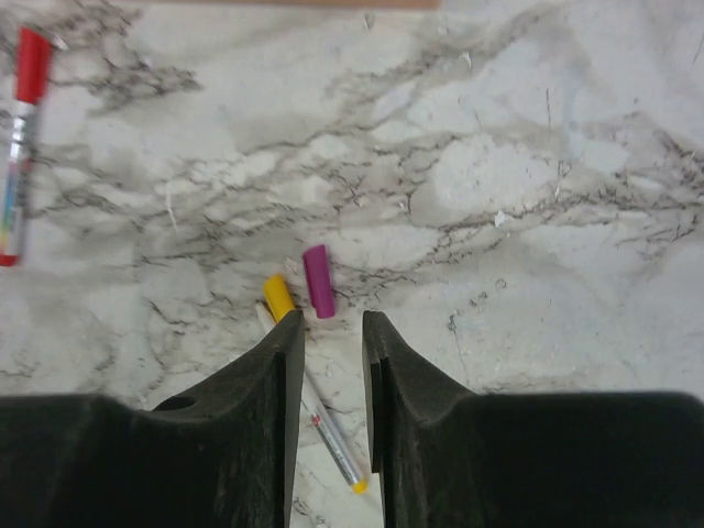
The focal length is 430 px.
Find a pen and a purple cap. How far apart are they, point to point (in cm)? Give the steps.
Pen: at (35, 48), depth ≈ 25.0 cm
Purple cap: at (316, 266), depth ≈ 24.4 cm
Difference across the image ≈ 20.7 cm
Depth difference = 25.0 - 24.4 = 0.6 cm
Total distance = sqrt(difference across the image^2 + depth difference^2) = sqrt(20.7^2 + 0.6^2) = 20.7 cm
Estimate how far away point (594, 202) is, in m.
0.238
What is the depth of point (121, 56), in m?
0.253
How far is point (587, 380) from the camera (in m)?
0.247
